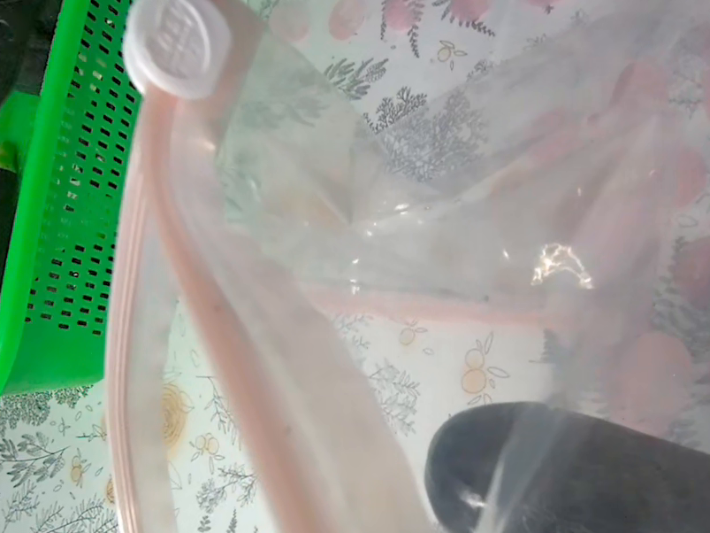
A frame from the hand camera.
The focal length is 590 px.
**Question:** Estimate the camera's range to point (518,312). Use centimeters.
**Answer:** Approx. 26.0 cm.

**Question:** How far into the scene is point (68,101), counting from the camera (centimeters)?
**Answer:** Approx. 34.4 cm.

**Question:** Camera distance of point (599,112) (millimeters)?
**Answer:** Approx. 275 mm.

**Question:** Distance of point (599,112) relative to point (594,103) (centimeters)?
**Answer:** Approx. 0.6 cm.

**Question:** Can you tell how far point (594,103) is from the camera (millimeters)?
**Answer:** Approx. 279 mm.

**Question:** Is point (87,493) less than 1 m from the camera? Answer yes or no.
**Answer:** Yes.

